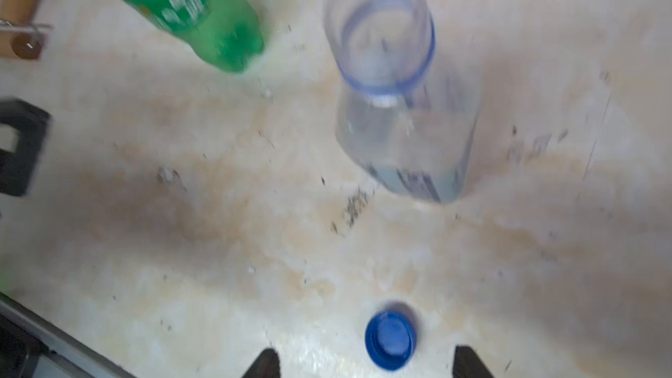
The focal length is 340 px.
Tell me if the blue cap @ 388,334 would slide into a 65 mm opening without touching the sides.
Yep.
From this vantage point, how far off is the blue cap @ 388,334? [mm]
Looking through the camera, the blue cap @ 388,334 is about 228 mm away.
